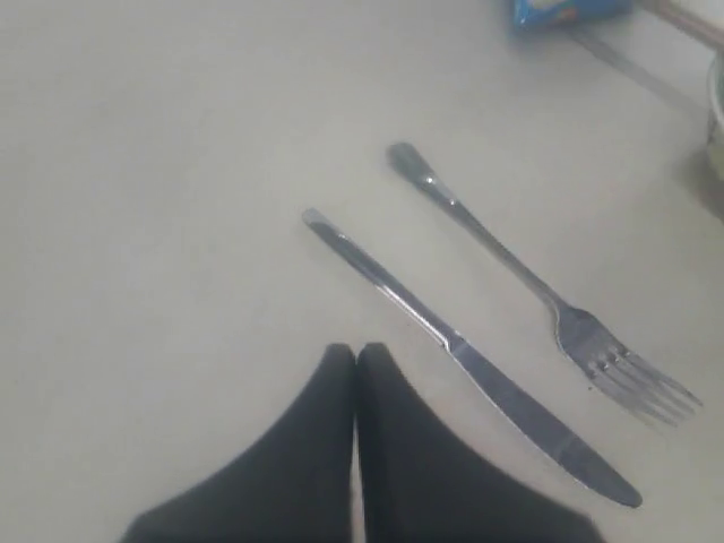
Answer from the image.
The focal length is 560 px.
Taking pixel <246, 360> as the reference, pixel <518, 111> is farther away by 0.075 meters.
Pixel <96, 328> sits 0.295 meters from the camera.
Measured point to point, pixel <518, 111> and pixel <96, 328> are 0.279 meters apart.
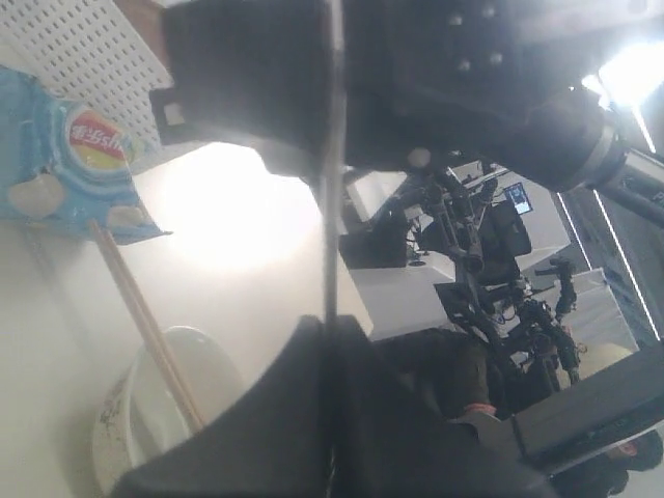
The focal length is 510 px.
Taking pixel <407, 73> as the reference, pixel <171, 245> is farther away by 0.319 meters.
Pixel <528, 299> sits 2.064 meters from the camera.
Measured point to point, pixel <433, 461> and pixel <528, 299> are 2.169 meters apart.
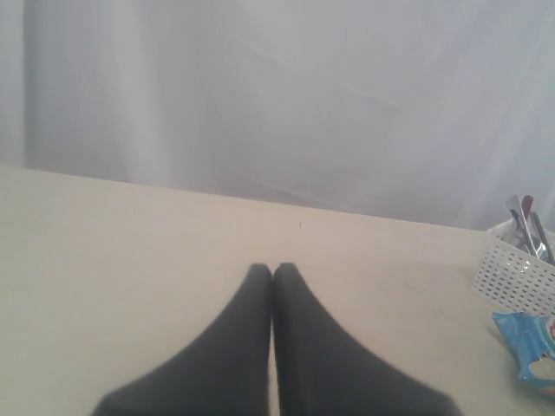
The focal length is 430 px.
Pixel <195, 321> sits 0.438 meters from the camera.
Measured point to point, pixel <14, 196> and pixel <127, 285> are 0.245 meters apart.
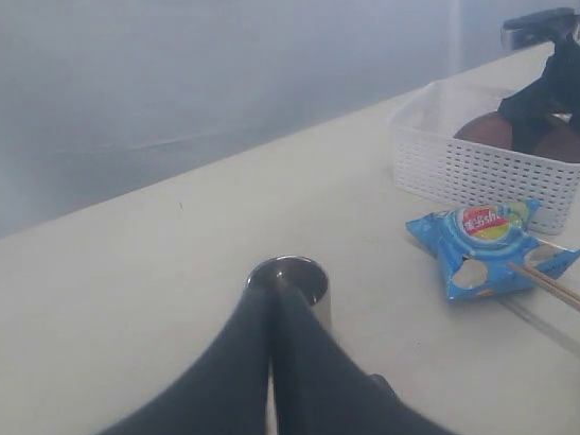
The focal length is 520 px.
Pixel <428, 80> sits 1.134 meters from the camera.
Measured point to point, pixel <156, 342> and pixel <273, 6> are 0.593 meters apart.
